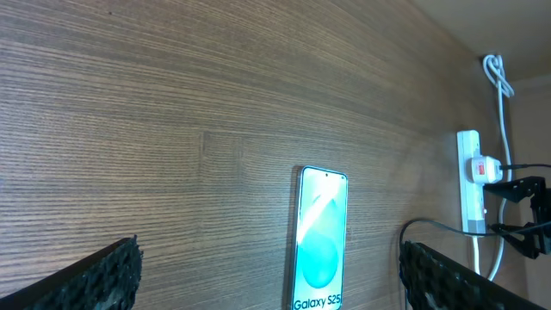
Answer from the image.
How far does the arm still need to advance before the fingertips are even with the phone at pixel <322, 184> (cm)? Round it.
18 cm.

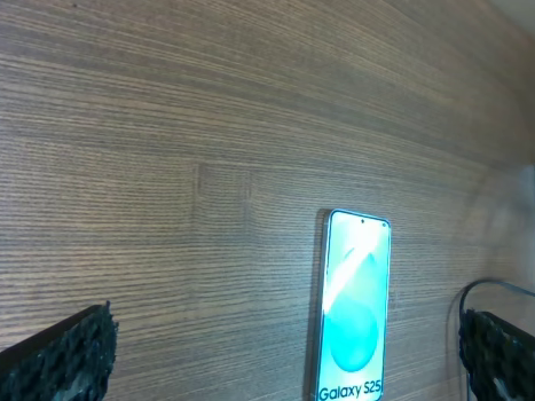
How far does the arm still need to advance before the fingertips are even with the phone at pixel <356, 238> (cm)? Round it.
18 cm.

